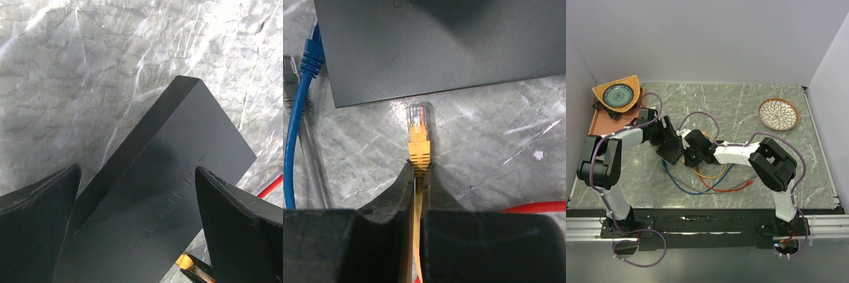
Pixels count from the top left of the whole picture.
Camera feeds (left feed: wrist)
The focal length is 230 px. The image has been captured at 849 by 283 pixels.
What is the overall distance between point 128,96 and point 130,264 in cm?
12.2

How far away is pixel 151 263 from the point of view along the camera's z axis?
0.179 meters

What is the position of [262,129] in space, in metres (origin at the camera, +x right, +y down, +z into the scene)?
(0.121, -0.012, 0.228)

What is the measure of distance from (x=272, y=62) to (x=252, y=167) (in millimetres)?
104

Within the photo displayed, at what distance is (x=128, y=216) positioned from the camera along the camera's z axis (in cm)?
15.3

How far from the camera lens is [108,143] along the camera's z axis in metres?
0.158

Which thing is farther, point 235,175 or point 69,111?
point 235,175

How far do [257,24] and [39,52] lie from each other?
0.166 metres

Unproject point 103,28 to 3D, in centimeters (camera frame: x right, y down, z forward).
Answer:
(-2.2, -6.5, 13.3)

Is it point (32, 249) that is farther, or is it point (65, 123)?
point (65, 123)

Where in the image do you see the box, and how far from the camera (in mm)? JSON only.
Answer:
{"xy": [163, 177], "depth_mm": 156}

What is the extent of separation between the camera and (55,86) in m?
0.132

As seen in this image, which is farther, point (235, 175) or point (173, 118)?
point (235, 175)

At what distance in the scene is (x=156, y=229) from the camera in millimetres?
169

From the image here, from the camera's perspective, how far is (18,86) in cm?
12.3

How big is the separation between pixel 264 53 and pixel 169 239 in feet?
0.573

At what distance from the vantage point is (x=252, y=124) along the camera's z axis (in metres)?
0.218

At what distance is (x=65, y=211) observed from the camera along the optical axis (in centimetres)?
12.9
